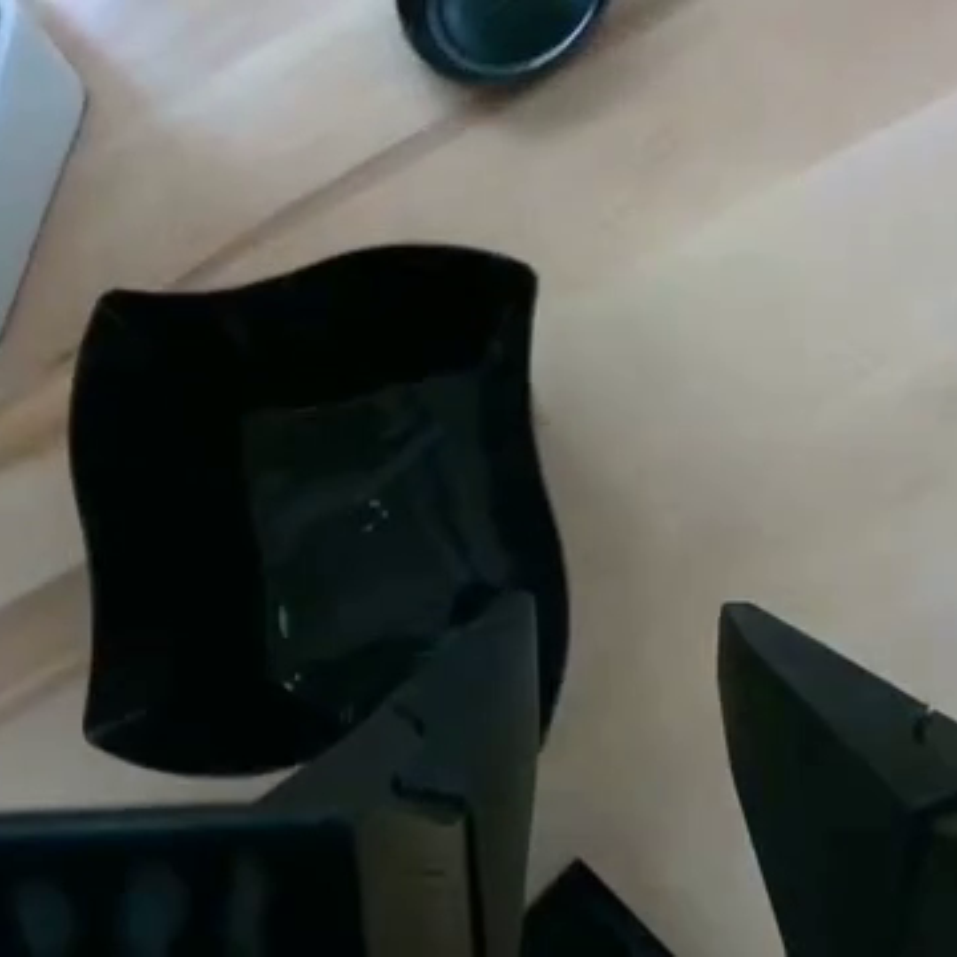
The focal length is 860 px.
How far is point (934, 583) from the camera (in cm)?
16.3
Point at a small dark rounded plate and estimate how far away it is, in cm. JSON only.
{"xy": [487, 41], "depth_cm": 17.8}
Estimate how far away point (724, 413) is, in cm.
17.1
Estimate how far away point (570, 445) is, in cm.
17.6
